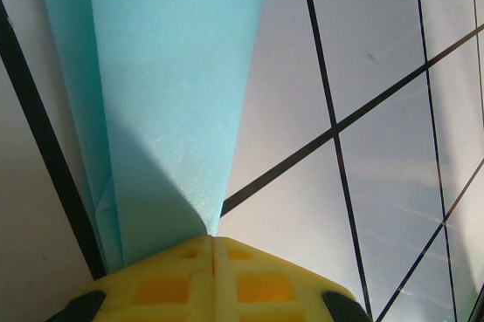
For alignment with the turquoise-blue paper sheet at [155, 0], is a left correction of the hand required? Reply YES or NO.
YES.
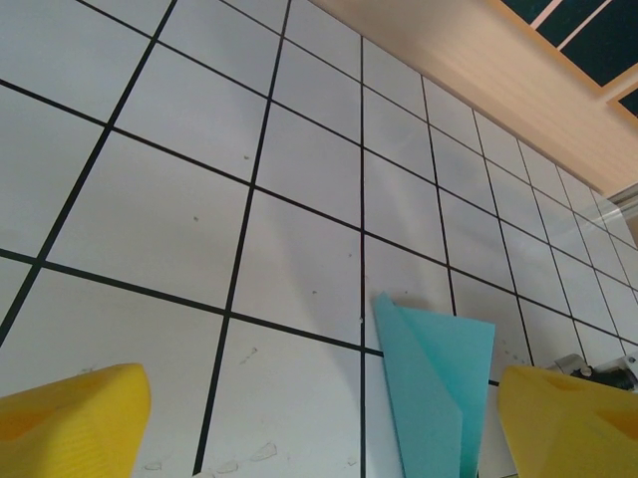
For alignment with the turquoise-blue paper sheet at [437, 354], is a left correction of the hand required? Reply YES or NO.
NO.
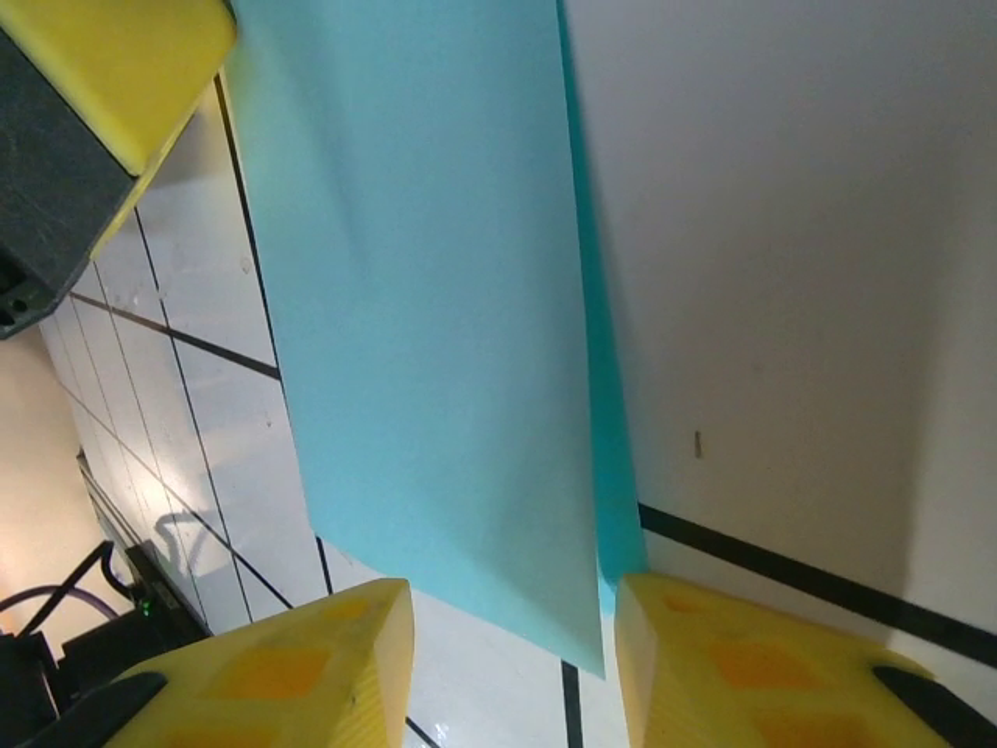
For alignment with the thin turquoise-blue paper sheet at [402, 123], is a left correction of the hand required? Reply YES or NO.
YES.
